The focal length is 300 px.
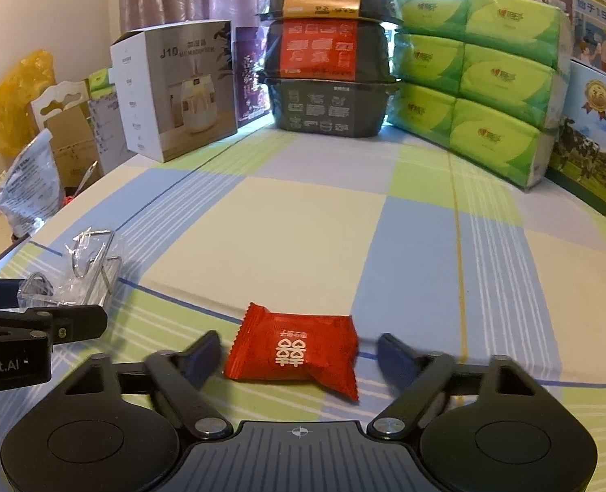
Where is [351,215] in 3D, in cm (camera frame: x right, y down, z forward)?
(4.1, -2.6, 25.9)

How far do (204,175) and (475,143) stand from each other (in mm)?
350

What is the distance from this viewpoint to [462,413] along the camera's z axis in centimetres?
5.5

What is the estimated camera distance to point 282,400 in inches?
5.23

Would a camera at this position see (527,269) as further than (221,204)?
No

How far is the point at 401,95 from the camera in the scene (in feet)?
1.424

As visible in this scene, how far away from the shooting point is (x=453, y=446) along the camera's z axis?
45 mm

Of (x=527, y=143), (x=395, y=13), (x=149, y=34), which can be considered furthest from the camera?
(x=395, y=13)

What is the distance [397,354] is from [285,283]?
0.097 m

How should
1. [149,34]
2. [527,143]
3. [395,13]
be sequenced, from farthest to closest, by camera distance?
1. [395,13]
2. [527,143]
3. [149,34]

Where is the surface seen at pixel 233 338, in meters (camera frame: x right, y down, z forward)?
(-0.039, 0.051, 0.162)

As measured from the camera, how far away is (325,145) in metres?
0.395

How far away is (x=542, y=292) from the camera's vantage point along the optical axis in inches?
7.14

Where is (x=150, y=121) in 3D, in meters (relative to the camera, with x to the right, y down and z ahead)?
(-0.194, -0.163, 0.335)

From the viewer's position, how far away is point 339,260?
0.213 meters

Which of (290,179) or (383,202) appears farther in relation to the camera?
(290,179)

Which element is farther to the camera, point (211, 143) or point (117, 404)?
point (211, 143)

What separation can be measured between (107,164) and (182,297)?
3.156 feet

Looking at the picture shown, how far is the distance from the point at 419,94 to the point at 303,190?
0.276 metres

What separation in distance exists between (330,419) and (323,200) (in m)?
0.196

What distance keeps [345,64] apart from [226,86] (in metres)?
0.169

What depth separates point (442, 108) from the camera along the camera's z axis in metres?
0.376

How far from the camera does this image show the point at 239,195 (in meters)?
0.289
